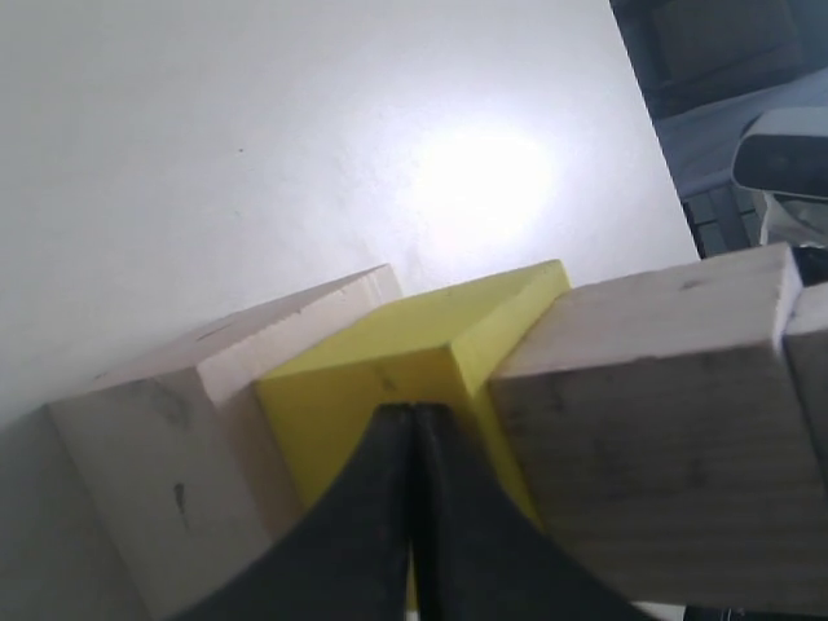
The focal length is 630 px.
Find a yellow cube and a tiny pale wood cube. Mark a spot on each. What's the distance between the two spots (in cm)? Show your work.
Yellow cube: at (432, 346), depth: about 12.2 cm
Tiny pale wood cube: at (648, 406), depth: about 10.3 cm
Offset across the image: about 3.5 cm
Depth offset = 12.2 - 10.3 = 1.9 cm
Total distance = sqrt(offset across the image^2 + depth offset^2) = sqrt(3.5^2 + 1.9^2) = 4.0 cm
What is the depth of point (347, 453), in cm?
14.1
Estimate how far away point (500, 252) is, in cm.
43.1
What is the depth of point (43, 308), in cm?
20.0
